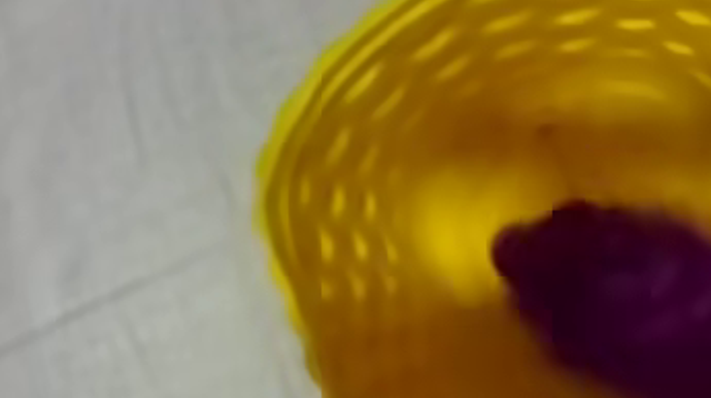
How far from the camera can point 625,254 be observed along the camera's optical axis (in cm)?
28.3

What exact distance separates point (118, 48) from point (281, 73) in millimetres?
89

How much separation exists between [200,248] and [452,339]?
0.121m

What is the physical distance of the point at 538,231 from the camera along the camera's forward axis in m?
0.293

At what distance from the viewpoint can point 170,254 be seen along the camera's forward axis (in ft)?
1.139

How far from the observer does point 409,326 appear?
10.28 inches

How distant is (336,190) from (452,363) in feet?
0.255

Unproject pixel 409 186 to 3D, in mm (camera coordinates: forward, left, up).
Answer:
(281, -19, 4)

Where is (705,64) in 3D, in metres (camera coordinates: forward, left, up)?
(0.258, -0.120, 0.049)

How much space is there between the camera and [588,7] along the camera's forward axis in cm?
24.9

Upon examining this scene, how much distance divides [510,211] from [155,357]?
16.7 cm

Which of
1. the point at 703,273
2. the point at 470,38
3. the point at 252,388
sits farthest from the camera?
the point at 252,388

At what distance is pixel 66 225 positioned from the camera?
1.198 ft

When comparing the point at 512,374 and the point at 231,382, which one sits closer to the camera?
the point at 512,374

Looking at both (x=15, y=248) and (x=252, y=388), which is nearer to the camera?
(x=252, y=388)

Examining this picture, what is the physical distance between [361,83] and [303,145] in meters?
0.026

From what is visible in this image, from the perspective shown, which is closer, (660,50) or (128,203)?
(660,50)

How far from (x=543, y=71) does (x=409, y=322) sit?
0.100 m

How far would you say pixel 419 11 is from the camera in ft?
0.739

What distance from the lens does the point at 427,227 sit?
0.947 ft

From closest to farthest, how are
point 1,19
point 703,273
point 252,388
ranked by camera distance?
point 703,273, point 252,388, point 1,19

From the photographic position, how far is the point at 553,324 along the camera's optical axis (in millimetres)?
286

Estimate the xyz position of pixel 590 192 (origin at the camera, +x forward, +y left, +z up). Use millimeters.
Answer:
(293, -88, 3)
